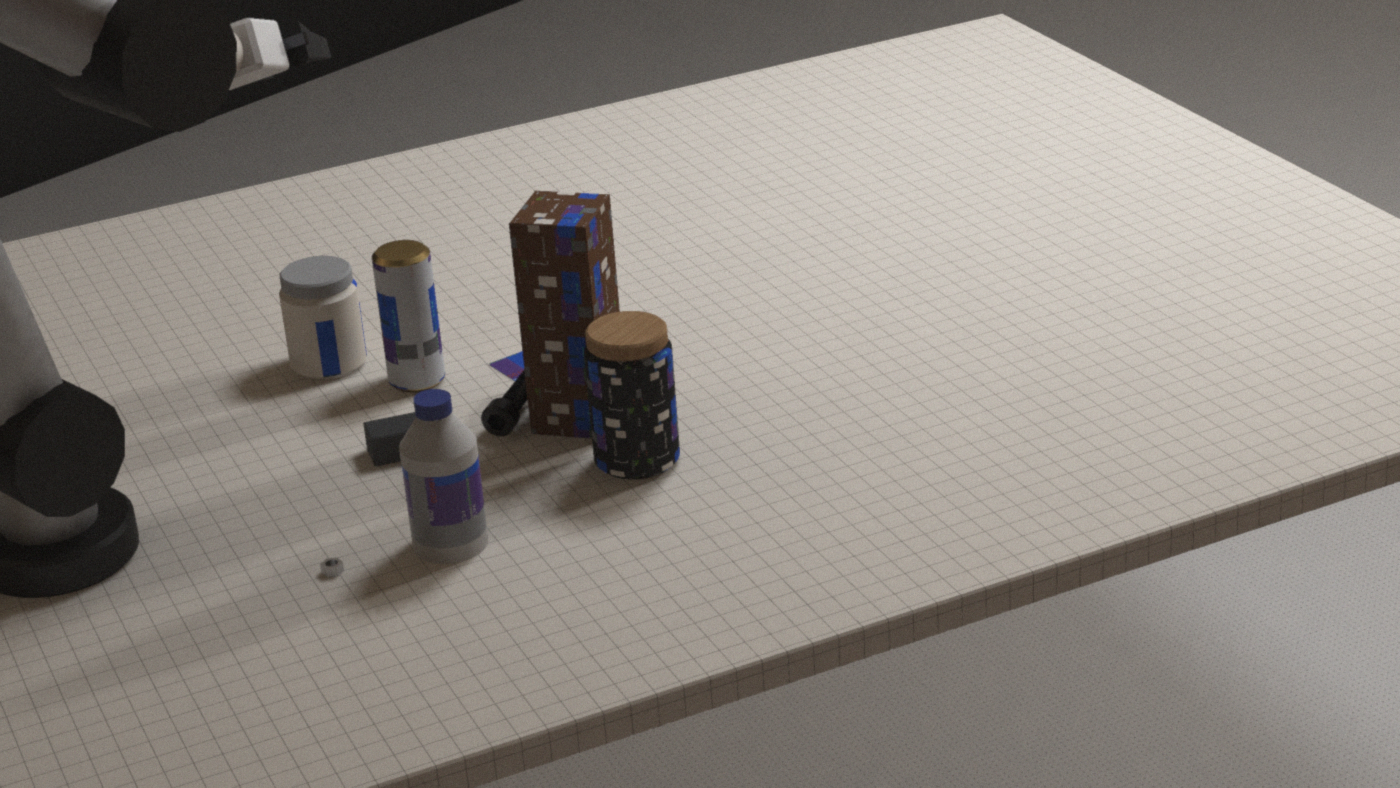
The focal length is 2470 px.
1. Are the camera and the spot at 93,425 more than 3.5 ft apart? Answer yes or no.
Yes.
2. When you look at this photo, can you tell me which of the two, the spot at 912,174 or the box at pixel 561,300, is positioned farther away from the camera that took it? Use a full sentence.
Measured from the camera, the farther of the spot at 912,174 and the box at pixel 561,300 is the spot at 912,174.
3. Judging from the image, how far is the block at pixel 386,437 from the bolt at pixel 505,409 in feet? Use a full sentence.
From the block at pixel 386,437 to the bolt at pixel 505,409 it is 0.4 ft.
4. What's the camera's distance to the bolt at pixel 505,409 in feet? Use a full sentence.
Measured from the camera, the bolt at pixel 505,409 is 7.1 ft away.
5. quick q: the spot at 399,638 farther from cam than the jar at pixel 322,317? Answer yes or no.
No.
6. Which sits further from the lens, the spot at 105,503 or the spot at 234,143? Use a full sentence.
Of the spot at 234,143 and the spot at 105,503, the more remote from the camera is the spot at 234,143.
